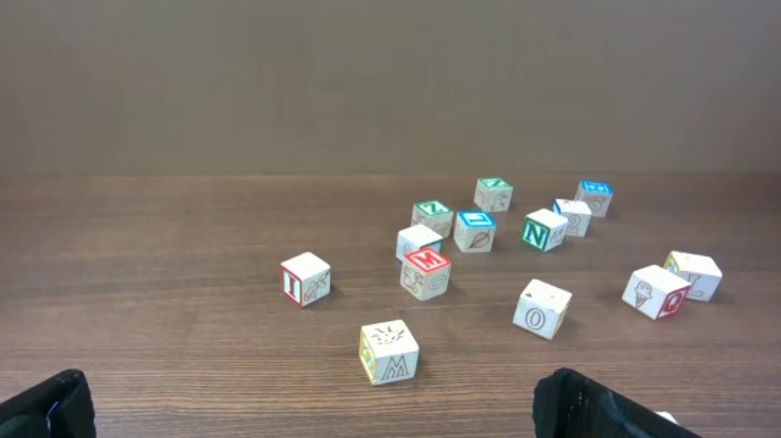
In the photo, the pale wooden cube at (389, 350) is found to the right of the gripper.
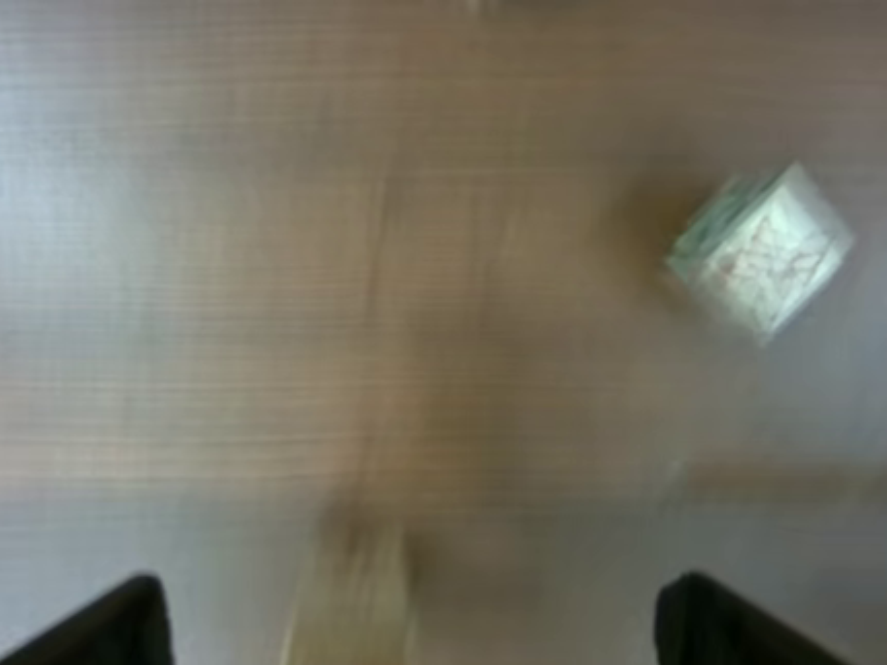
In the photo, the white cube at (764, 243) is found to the right of the gripper.
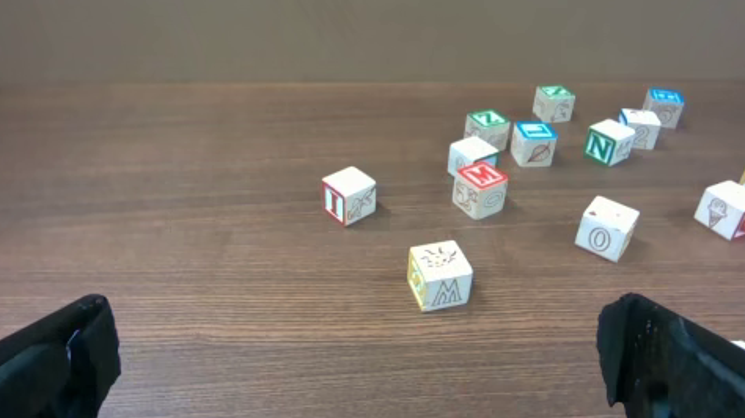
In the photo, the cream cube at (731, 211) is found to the right of the gripper.
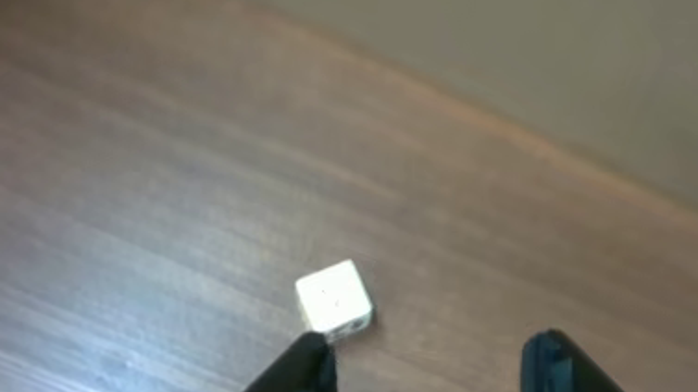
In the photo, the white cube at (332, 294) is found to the left of the gripper.
